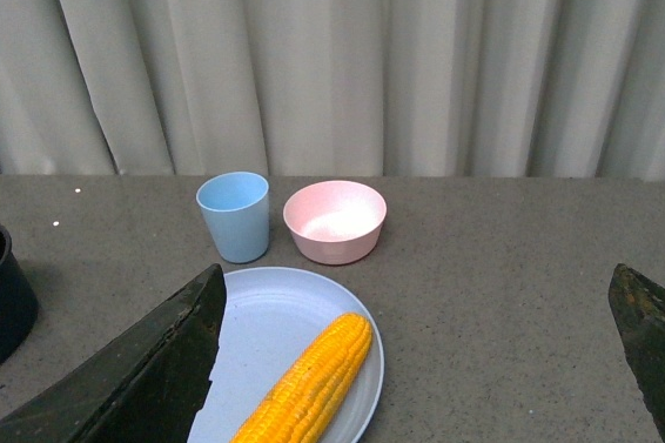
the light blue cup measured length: 10.4 cm.
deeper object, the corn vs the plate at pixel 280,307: The plate.
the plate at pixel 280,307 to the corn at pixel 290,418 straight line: 15.7 cm.
